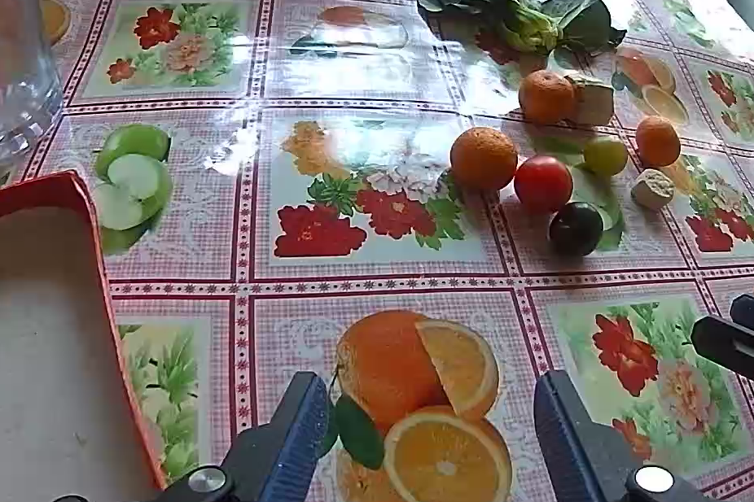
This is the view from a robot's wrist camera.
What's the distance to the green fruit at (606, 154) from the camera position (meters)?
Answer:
Maybe 0.285 meters.
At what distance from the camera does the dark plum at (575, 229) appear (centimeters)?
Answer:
23.9 centimeters or so.
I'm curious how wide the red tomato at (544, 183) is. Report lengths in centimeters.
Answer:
3.1 centimeters, roughly.
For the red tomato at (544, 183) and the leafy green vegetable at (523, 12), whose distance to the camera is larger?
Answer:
The more distant is the leafy green vegetable.
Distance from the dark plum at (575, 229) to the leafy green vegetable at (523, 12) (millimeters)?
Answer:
~197 millimeters
